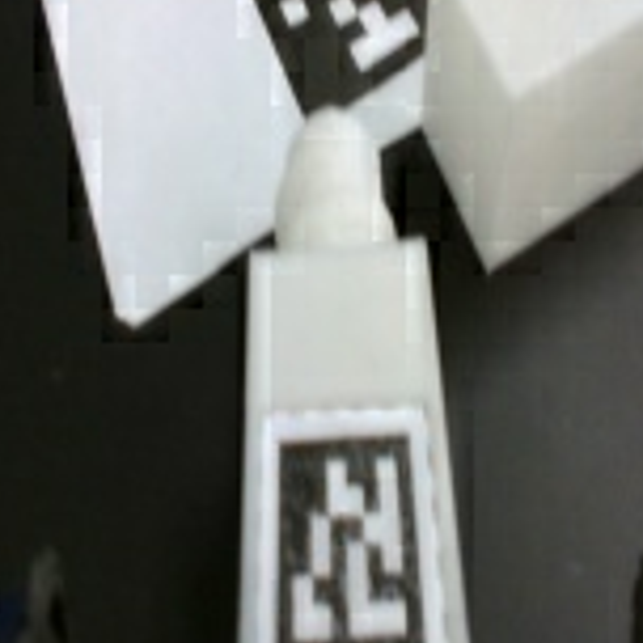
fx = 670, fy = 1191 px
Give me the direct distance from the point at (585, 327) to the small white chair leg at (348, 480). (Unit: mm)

71 mm

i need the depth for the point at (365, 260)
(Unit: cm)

11.3 cm

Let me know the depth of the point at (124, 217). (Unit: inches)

6.3 in

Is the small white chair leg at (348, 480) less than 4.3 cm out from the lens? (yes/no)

no

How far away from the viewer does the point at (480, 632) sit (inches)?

4.8 in

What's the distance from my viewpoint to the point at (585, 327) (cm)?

14.5 cm

